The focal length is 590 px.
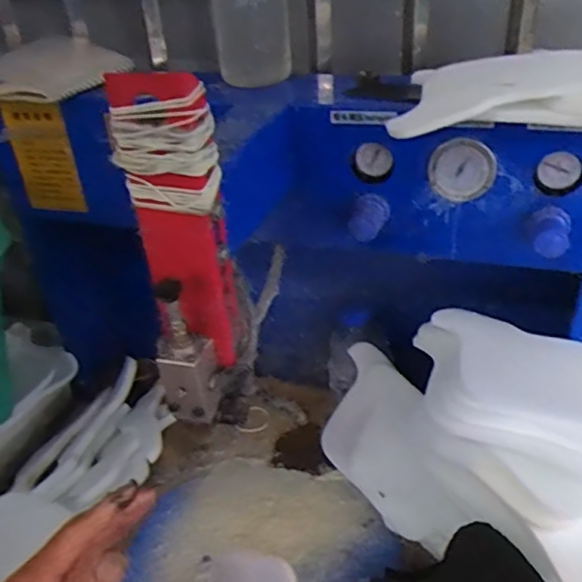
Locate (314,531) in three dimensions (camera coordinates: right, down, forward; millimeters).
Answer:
(27, 269, 661)

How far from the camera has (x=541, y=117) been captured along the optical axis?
18.31 inches

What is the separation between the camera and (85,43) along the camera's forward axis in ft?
2.287

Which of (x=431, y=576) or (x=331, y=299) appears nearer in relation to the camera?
(x=431, y=576)

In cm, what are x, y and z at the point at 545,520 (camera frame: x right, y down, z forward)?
(21.1, 19.0, 49.0)

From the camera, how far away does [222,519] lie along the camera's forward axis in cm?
68.5

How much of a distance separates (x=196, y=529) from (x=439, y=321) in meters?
0.364

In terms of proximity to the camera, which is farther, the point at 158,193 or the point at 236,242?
the point at 236,242

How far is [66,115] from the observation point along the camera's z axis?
627mm

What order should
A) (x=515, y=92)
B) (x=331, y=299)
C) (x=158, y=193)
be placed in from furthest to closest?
1. (x=331, y=299)
2. (x=515, y=92)
3. (x=158, y=193)

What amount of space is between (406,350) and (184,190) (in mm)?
428

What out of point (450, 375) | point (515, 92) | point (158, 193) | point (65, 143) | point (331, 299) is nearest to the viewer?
point (158, 193)

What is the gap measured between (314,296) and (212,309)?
1.097 feet

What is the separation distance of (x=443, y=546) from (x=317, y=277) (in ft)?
1.113

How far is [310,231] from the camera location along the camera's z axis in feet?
1.969

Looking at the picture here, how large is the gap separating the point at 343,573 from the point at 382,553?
0.047 meters

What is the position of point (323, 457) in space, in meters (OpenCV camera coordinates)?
(0.041, 0.211, 0.749)

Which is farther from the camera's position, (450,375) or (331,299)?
(331,299)

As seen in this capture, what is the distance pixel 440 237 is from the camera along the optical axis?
1.864ft

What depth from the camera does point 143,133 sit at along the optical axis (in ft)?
1.263

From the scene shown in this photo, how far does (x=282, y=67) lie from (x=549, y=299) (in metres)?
0.399

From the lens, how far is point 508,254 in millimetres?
563

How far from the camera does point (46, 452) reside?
2.542ft
